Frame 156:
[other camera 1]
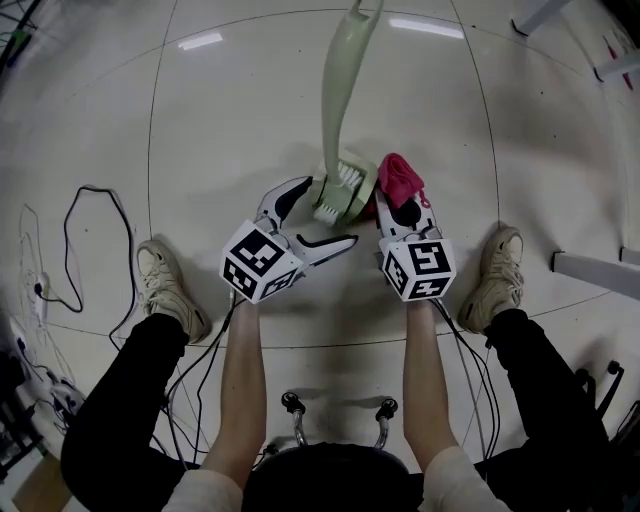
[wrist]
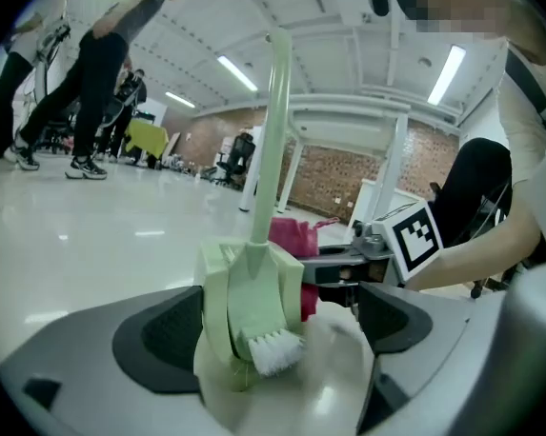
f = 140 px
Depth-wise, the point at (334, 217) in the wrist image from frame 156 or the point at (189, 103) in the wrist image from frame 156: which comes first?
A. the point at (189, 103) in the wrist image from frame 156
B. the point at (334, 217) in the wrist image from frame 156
B
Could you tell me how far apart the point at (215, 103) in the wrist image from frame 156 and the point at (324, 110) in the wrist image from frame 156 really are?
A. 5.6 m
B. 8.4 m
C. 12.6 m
A
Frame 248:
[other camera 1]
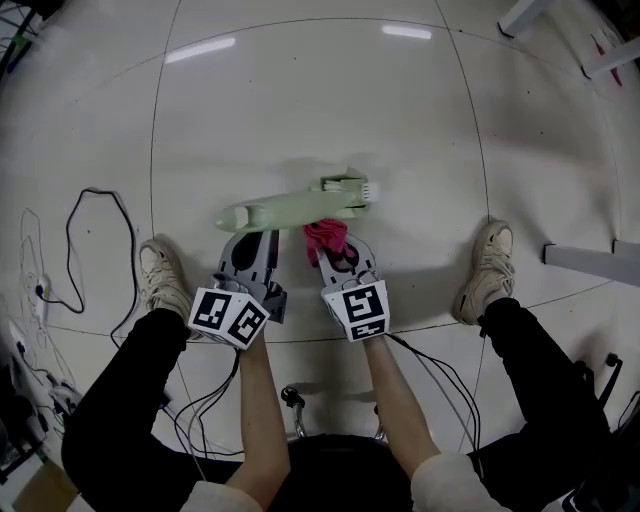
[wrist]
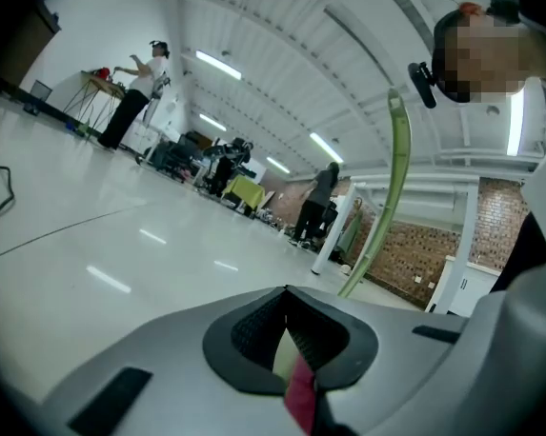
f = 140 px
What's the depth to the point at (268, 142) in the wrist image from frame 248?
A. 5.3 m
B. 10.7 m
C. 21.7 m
A
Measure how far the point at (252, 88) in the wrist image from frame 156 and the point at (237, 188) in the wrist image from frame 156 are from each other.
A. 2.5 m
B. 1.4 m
A
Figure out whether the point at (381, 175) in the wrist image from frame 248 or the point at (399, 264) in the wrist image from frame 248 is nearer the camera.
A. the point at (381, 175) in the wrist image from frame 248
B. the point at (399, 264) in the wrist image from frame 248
A
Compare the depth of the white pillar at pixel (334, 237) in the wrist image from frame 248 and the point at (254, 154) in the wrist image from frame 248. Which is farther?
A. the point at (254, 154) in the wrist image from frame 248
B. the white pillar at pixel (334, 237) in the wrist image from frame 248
A
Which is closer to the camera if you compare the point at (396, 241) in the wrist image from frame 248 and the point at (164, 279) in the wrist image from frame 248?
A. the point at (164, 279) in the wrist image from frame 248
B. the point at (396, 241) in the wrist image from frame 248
A
